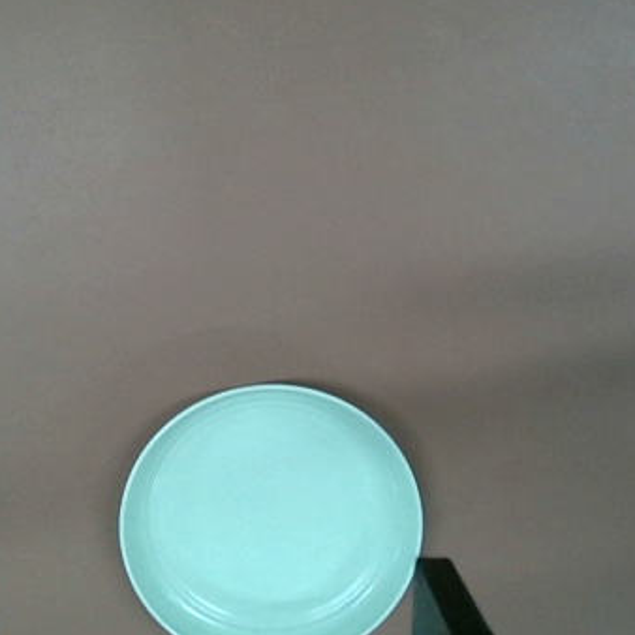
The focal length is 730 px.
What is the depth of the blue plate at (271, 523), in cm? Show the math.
Actual size ≈ 19.7 cm
Edges: (121, 526), (421, 526)
Size in the image = 421 − 121 = 300 px
Depth = focal length × actual size ÷ size in the image = 730 × 19.7 ÷ 300 = 47.9 cm
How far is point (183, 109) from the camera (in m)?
0.457
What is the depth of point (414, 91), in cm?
45.4
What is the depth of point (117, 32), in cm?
45.0
